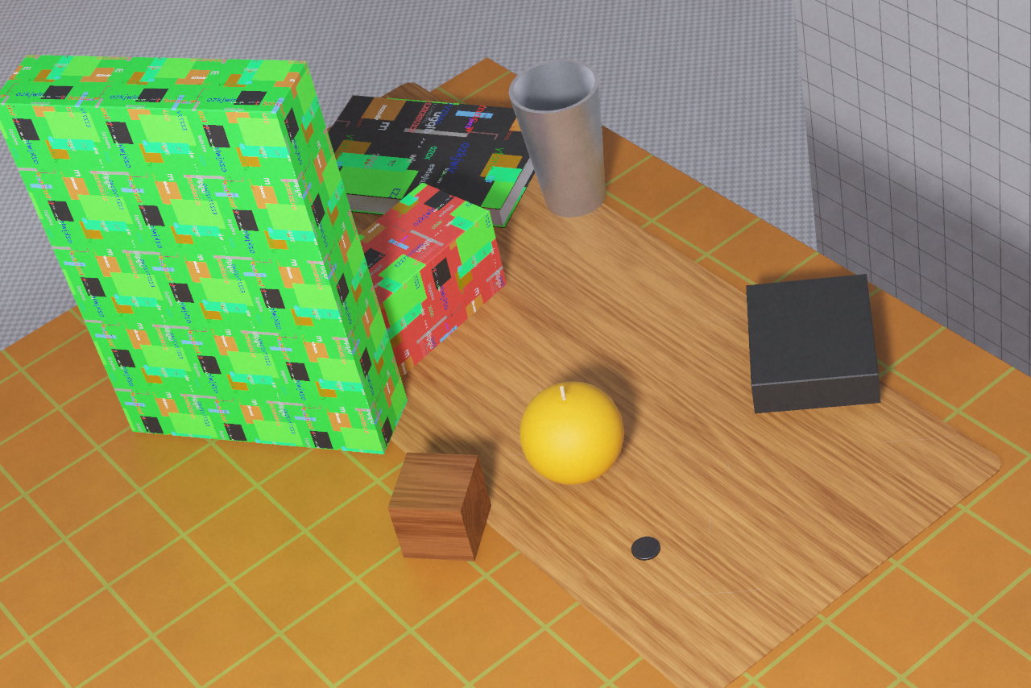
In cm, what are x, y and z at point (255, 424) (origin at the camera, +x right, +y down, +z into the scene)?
(-17.8, 5.5, 134.1)

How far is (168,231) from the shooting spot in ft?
4.031

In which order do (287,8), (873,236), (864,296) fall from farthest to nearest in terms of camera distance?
(287,8) → (873,236) → (864,296)

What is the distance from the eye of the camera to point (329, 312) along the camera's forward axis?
1240 mm

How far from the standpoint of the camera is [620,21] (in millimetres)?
3250

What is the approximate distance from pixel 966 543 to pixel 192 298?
20.13 inches

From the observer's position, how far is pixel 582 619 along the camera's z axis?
1.193 meters

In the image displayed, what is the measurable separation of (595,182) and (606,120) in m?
1.613

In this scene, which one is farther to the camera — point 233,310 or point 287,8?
point 287,8

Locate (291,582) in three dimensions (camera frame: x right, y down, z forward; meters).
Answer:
(-0.144, 0.153, 1.257)

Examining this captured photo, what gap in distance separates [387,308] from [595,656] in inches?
11.90

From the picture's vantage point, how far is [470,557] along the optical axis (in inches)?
48.76

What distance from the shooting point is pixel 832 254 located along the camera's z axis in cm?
208.3

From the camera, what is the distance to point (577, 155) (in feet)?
4.696

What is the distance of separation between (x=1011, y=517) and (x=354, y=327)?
1.404 ft

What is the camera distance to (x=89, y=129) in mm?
1185

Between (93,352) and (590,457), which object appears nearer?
(590,457)
